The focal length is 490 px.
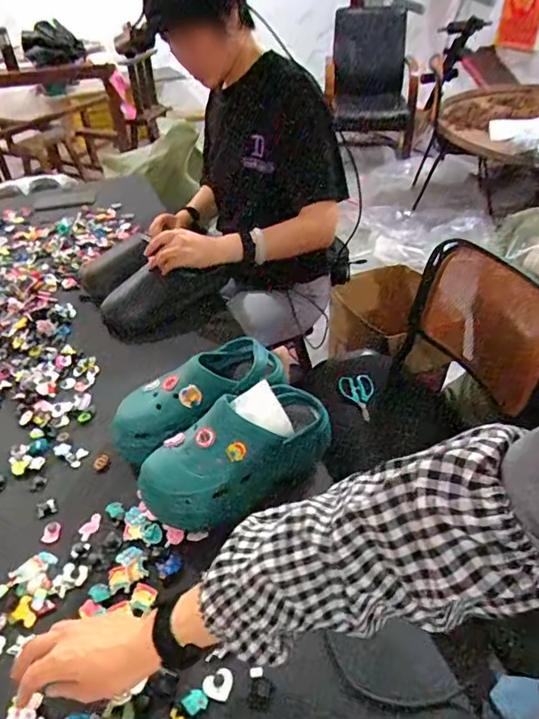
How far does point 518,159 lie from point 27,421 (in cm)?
247.6

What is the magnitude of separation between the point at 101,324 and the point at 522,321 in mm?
923

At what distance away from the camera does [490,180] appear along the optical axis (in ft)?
8.366

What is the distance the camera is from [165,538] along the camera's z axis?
0.611 meters

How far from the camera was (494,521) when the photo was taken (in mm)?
246

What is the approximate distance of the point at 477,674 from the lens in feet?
1.526

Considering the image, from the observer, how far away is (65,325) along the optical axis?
3.117 ft

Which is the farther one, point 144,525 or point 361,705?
point 144,525

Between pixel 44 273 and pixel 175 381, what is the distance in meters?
0.567

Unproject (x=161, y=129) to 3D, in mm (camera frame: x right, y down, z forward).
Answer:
(-409, -869, 1857)

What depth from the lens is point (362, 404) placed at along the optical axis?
1.274m

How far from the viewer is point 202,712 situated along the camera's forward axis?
0.477 m

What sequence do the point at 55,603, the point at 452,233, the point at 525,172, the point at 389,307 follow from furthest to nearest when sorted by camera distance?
the point at 452,233, the point at 525,172, the point at 389,307, the point at 55,603

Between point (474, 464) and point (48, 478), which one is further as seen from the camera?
point (48, 478)

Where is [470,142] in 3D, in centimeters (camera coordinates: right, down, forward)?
(103.5, -111.4, 252.3)

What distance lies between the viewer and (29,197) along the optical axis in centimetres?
158.9

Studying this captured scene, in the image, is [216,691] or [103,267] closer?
[216,691]

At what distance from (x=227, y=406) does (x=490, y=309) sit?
77.7 centimetres

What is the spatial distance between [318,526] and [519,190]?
2.661 metres

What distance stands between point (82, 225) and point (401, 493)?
1.153m

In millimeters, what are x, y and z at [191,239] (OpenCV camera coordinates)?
(-140, -215, 877)

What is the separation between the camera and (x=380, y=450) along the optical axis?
1333mm

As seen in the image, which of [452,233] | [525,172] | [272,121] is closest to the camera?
[272,121]
